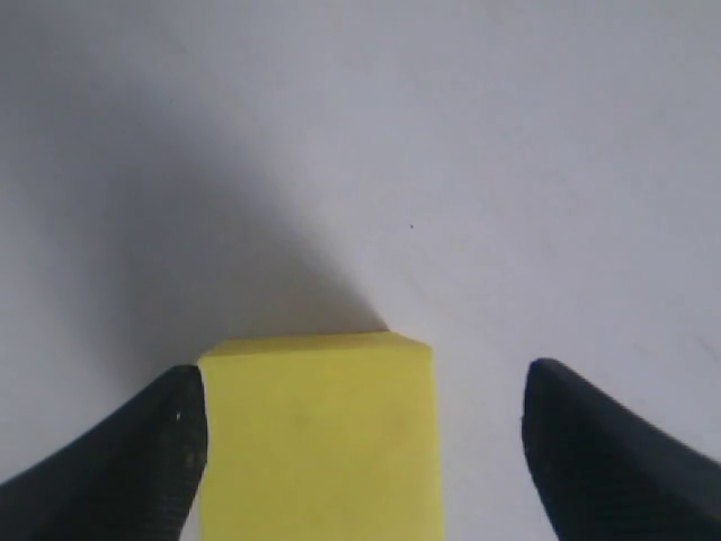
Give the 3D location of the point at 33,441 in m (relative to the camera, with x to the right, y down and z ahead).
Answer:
(-0.110, 0.065, 0.189)

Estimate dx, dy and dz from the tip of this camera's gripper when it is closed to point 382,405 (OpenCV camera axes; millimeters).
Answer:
(4, 6, 20)

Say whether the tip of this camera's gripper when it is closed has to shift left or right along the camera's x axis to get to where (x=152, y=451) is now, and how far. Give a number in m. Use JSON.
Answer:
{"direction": "left", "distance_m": 0.035}

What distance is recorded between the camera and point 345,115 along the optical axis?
0.699 feet

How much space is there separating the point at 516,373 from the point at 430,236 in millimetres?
61

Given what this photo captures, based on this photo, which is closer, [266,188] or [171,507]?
[171,507]

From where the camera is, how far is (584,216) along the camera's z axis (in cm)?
21.9

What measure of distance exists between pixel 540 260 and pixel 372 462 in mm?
113

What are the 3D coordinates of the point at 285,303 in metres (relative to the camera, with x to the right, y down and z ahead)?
(-0.027, 0.020, 0.203)

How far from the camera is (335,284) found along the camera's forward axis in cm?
20.5

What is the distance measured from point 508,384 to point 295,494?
102mm

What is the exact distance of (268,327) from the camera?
0.20 metres

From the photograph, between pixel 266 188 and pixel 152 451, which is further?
pixel 266 188

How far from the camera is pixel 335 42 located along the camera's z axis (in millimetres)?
216

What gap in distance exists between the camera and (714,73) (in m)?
0.23

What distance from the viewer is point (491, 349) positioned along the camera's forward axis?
209 millimetres

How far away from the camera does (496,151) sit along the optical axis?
0.22 meters

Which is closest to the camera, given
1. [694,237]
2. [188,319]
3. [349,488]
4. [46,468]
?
[46,468]

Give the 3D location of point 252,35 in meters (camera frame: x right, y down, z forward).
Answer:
(-0.040, -0.081, 0.213)

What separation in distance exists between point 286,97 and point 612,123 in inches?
5.14

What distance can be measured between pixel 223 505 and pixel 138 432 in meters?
0.06

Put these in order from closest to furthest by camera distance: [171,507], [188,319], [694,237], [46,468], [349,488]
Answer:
[46,468]
[171,507]
[349,488]
[188,319]
[694,237]

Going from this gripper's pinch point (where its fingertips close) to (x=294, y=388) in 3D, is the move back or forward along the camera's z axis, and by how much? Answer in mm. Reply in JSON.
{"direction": "forward", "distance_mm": 18}

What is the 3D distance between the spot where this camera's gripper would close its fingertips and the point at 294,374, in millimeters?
25

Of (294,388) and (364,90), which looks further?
(364,90)

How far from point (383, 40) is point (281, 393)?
0.478 ft

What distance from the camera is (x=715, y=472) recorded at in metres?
0.07
